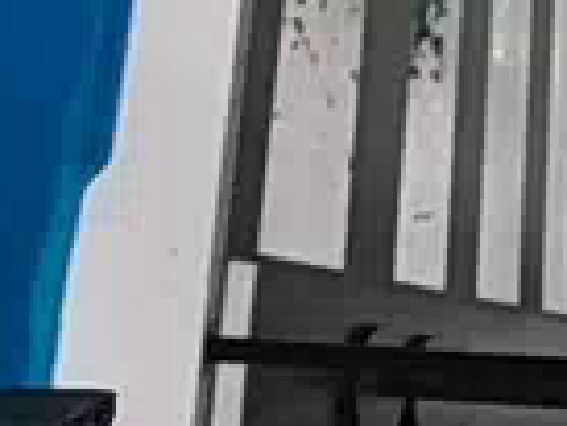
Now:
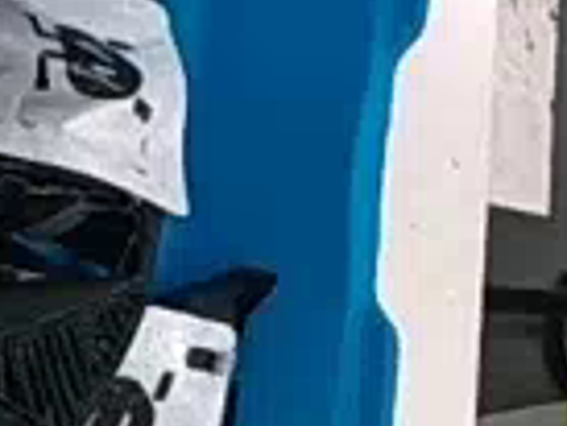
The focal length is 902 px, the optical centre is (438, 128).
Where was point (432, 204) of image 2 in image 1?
[149, 290]
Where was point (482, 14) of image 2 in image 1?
[210, 118]
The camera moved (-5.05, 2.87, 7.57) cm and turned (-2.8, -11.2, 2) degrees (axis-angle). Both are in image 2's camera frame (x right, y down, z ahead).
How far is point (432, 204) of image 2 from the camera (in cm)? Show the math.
Match in image 1: (149, 290)
Lens distortion: small
Without the rotation = (149, 290) rotated by (2.8, 11.2, -2) degrees = (340, 246)
Shift in x = 340 − 432 = -92 px
Pixels from centre = 340 − 438 = -98 px
Depth = (focal length × move right − pixels from centre × move ahead) / shift = (902 × (-5.05) − (-98) × 7.57) / (-92) = (-4555.1 − (-741.86)) / (-92) = -3813.24 / (-92) = 41.4 cm
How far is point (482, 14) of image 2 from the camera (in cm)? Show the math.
Match in image 1: (210, 118)
Lens distortion: small
Without the rotation = (210, 118) rotated by (2.8, 11.2, -2) degrees = (390, 79)
Shift in x = 390 − 482 = -92 px
Pixels from centre = 390 − 438 = -48 px
Depth = (focal length × move right − pixels from centre × move ahead) / shift = (902 × (-5.05) − (-48) × 7.57) / (-92) = (-4555.1 − (-363.36)) / (-92) = -4191.74 / (-92) = 45.6 cm
